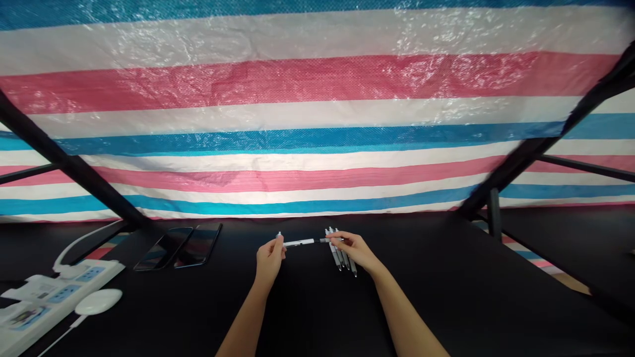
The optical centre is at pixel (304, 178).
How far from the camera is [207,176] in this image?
1.278 feet

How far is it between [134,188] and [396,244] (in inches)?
37.81

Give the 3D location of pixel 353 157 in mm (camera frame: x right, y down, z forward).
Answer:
(109, -62, 348)

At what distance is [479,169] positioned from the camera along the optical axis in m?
0.45

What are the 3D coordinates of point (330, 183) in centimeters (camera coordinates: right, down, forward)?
(6.4, 1.6, 39.9)

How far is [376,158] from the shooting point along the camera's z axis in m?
0.36

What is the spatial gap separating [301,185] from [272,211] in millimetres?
159

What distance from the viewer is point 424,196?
487mm

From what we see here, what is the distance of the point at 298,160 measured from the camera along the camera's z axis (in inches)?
13.94

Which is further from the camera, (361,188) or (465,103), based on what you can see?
(361,188)

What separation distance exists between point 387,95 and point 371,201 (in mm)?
340

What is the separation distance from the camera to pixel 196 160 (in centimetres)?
37.4

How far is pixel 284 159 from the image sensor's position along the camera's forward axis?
1.175ft

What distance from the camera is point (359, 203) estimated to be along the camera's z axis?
0.46 metres

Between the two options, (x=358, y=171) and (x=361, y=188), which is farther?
(x=361, y=188)

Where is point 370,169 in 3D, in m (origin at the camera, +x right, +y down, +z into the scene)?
(0.158, -0.031, 0.378)

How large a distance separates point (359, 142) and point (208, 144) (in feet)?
1.01

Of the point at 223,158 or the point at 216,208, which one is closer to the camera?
the point at 223,158

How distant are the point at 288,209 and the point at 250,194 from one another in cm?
12.9

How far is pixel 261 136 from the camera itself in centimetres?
30.3

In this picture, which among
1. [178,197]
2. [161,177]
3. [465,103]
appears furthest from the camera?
[178,197]

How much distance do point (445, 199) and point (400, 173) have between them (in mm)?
272

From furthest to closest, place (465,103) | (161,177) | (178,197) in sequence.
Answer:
1. (178,197)
2. (161,177)
3. (465,103)
